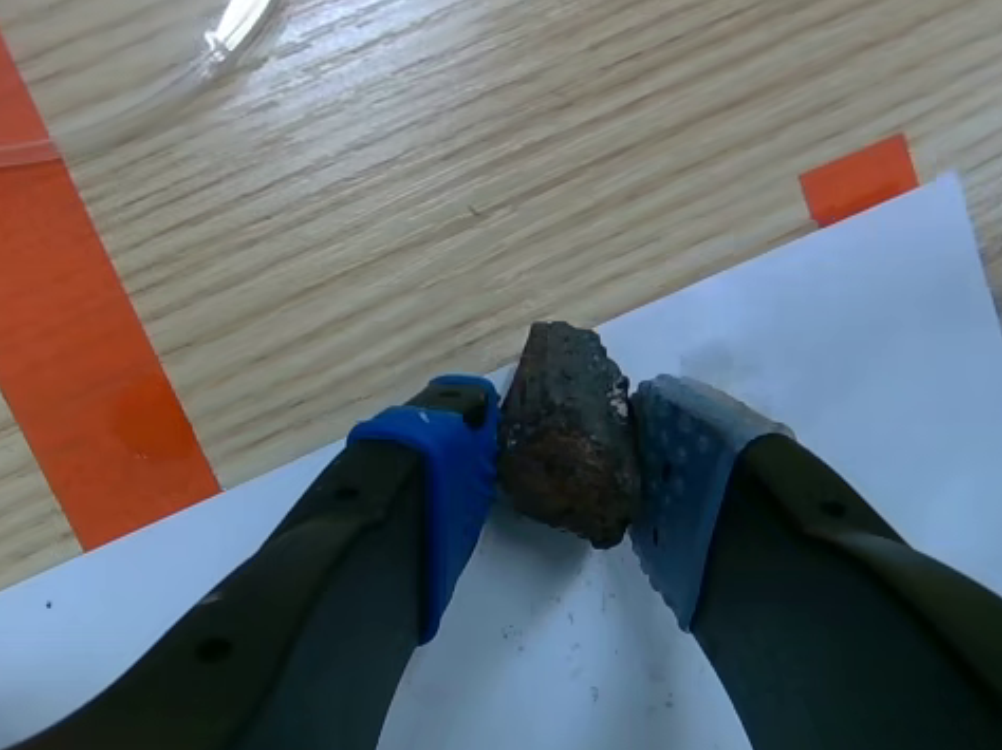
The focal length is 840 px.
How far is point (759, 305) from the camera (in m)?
0.127
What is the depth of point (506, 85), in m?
0.119
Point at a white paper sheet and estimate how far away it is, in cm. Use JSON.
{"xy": [563, 738], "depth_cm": 12.4}
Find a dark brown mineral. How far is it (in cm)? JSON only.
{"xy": [569, 440], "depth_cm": 11.7}
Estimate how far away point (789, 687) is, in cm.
9.9
